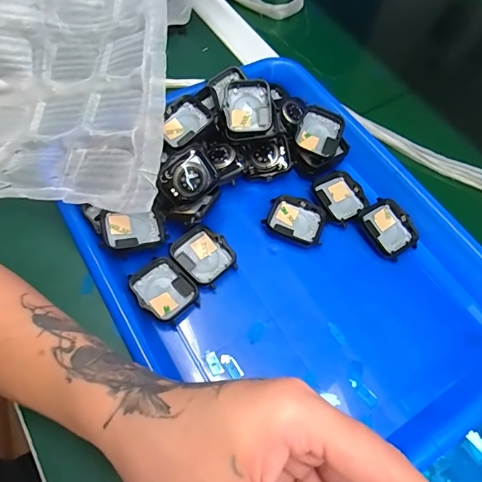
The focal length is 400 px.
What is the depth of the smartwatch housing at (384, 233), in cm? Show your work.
Opposite edges: (379, 198), (415, 247)
Actual size ≈ 4.8 cm
Apparent size = √((415 − 379)² + (247 − 198)²) = 61 px
Depth = focal length × actual size ÷ apparent size = 400 × 4.8 ÷ 61 = 31.5 cm
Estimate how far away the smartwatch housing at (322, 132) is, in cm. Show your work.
Opposite edges: (326, 109), (309, 153)
Actual size ≈ 3.9 cm
Apparent size = √((326 − 309)² + (153 − 109)²) = 47 px
Depth = focal length × actual size ÷ apparent size = 400 × 3.9 ÷ 47 = 33.2 cm
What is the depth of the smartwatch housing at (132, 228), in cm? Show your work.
Opposite edges: (101, 230), (163, 231)
Actual size ≈ 4.6 cm
Apparent size = √((163 − 101)² + (231 − 230)²) = 62 px
Depth = focal length × actual size ÷ apparent size = 400 × 4.6 ÷ 62 = 29.7 cm
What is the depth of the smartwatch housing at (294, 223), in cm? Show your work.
Opposite edges: (271, 207), (321, 231)
Actual size ≈ 4.5 cm
Apparent size = √((321 − 271)² + (231 − 207)²) = 55 px
Depth = focal length × actual size ÷ apparent size = 400 × 4.5 ÷ 55 = 32.7 cm
